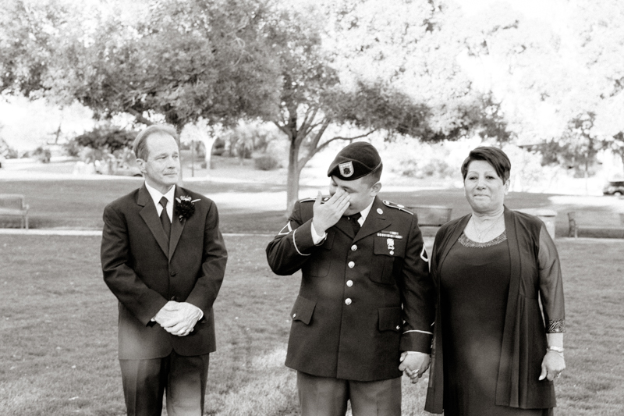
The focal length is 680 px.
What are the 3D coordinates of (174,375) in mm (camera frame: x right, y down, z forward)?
(-768, 931, 3766)

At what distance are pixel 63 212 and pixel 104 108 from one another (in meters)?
9.99

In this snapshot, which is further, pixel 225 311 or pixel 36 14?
pixel 36 14

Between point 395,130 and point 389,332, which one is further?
point 395,130

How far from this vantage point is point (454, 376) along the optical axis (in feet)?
12.1

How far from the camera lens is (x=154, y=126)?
12.8ft

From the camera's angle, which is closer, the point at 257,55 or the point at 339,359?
the point at 339,359

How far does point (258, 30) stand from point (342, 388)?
1387 centimetres

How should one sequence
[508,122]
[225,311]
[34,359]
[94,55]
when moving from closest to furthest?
[34,359] → [225,311] → [94,55] → [508,122]

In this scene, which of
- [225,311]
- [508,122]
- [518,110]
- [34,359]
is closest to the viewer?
[34,359]

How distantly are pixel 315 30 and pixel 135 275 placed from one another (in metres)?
15.6

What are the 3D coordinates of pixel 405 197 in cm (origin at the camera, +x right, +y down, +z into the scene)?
(495, -54, 3581)

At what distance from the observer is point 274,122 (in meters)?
19.1

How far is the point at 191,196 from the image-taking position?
3.98 metres

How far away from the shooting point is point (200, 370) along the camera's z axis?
12.5 ft

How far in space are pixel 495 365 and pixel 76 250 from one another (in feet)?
40.6

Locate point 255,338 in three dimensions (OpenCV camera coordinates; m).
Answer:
(-0.64, 1.47, 7.63)

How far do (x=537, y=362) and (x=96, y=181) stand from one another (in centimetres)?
4126

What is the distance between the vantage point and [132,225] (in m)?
3.75

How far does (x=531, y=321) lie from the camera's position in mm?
3520

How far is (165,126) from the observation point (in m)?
4.07

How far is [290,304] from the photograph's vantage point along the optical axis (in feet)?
31.2

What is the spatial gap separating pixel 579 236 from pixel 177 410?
60.4 ft
